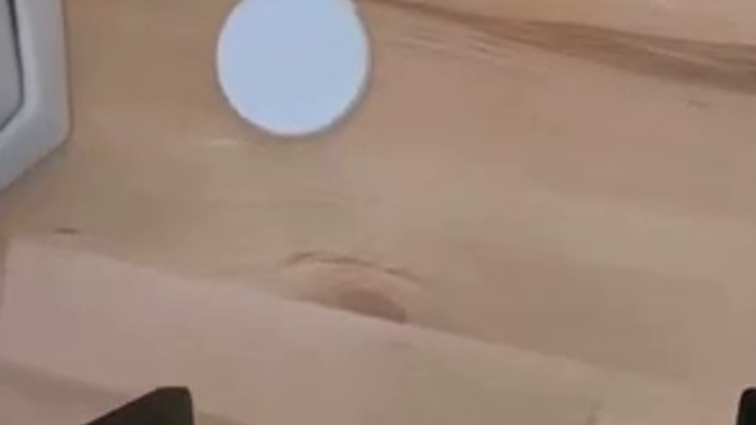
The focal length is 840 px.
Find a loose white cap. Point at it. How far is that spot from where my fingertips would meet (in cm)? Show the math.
Where the fingertips would meet: at (478, 418), depth ≈ 10.9 cm
Loose white cap: at (293, 60), depth ≈ 24.6 cm
Forward = object depth - fingertip depth = 24.6 - 10.9 = 13.7 cm
Right of the fingertips ≈ -4.1 cm
Down from the fingertips ≈ -8.3 cm
Straight-line distance = √(forward² + right² + down²) = √(13.7² + (-4.1)² + (-8.3)²) = 16.5 cm
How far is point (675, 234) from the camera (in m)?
0.237
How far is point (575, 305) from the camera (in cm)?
24.1
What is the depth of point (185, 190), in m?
0.256
